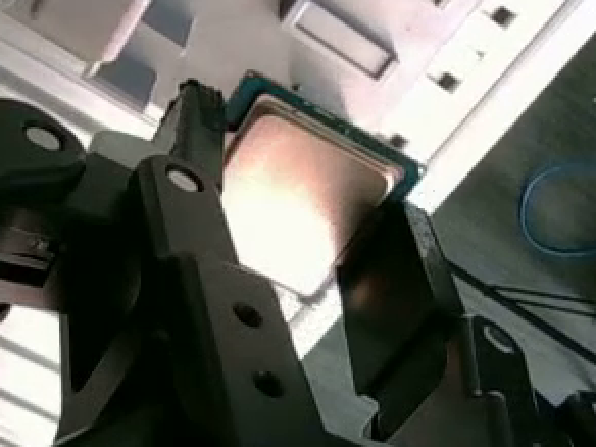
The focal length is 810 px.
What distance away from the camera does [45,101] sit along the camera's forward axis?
0.409 metres

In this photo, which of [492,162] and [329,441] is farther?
[492,162]

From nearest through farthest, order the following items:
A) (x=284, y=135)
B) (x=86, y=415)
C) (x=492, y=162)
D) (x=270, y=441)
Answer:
(x=270, y=441), (x=86, y=415), (x=284, y=135), (x=492, y=162)

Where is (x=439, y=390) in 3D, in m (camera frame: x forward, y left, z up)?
(0.118, -0.020, -0.024)

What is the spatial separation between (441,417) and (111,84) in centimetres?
28.1

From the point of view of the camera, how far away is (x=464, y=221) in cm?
146.8

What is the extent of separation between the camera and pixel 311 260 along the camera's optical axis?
0.158m

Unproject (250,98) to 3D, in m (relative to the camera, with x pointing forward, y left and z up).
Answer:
(0.143, 0.009, 0.022)

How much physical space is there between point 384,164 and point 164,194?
5.4 cm

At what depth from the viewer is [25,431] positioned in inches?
20.68

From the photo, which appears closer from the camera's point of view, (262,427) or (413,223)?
(262,427)

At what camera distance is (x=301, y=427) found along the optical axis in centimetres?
7.9

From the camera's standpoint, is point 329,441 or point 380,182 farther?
point 380,182

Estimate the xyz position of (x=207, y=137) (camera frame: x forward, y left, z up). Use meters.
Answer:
(0.132, 0.015, 0.014)

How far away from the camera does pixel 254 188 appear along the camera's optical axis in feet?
0.489

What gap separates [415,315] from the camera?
13.3 cm

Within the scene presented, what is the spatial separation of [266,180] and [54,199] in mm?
51

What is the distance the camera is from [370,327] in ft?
0.474

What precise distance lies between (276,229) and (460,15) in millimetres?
266

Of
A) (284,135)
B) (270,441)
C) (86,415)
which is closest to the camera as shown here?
(270,441)

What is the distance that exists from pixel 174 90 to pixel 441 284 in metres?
0.288

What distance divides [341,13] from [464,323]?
0.281m

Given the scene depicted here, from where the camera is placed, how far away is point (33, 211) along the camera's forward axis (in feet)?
0.338
